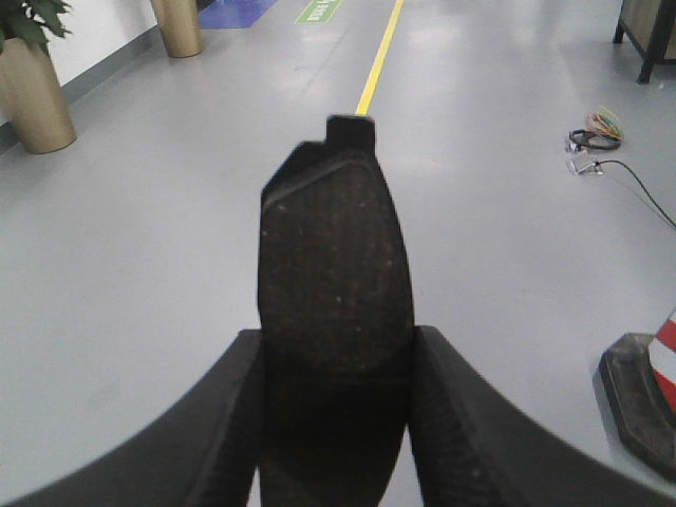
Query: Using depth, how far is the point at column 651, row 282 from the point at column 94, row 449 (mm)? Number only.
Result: 1569
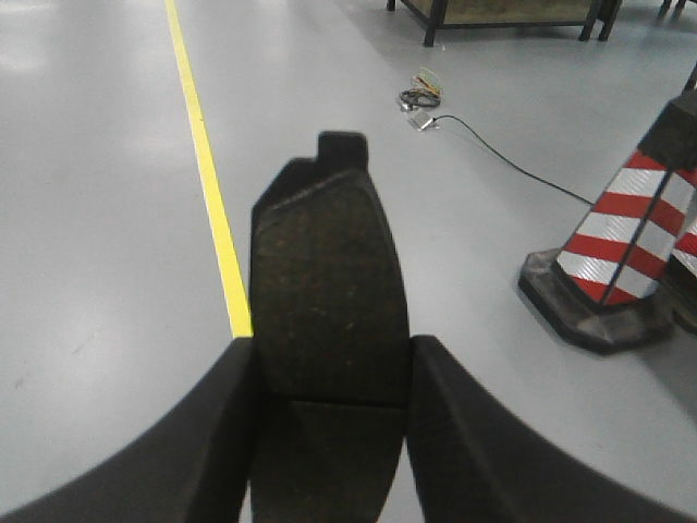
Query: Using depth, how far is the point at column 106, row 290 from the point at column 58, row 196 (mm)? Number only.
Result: 495
